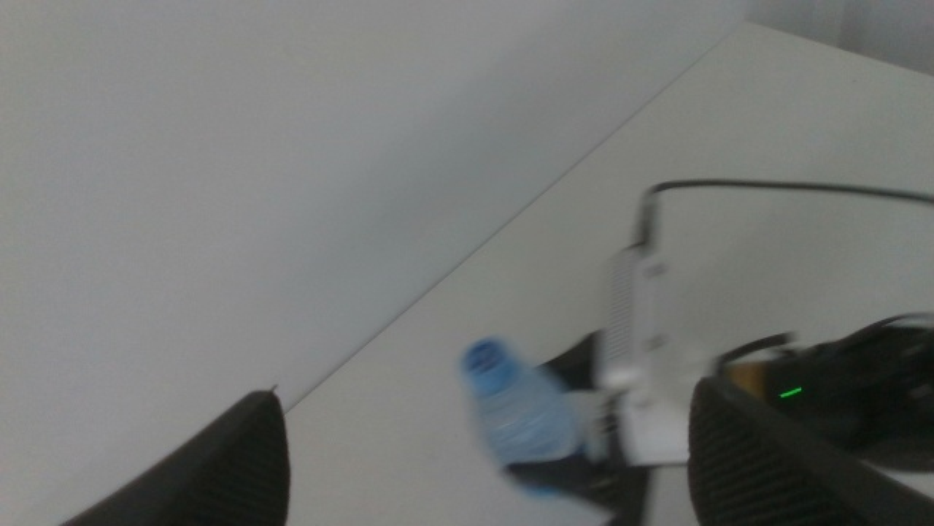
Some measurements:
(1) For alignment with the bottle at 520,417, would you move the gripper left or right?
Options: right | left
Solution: right
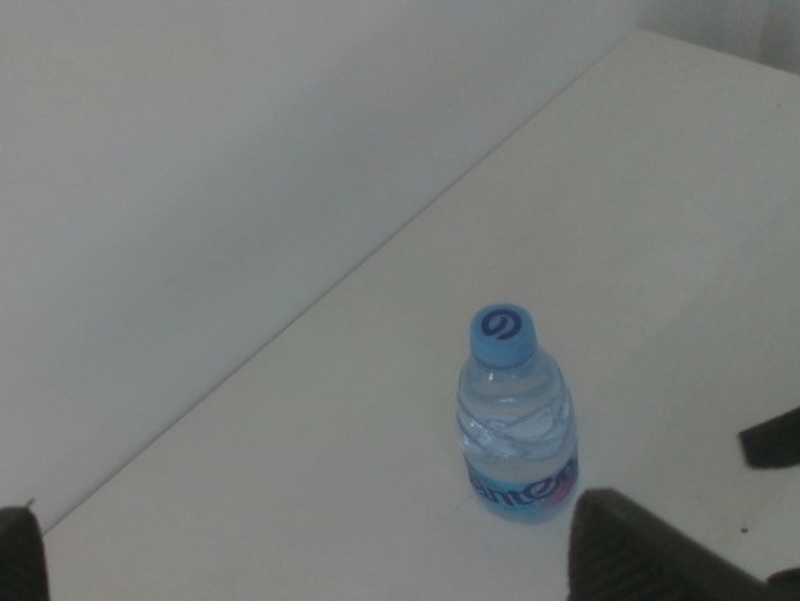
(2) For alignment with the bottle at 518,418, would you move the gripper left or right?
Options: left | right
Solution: right
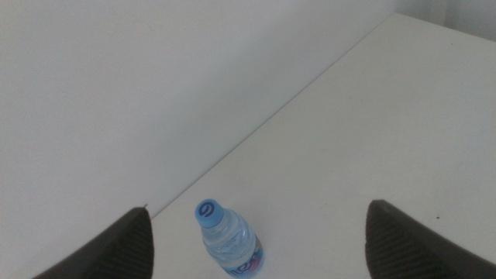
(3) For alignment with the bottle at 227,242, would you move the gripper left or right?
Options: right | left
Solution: left
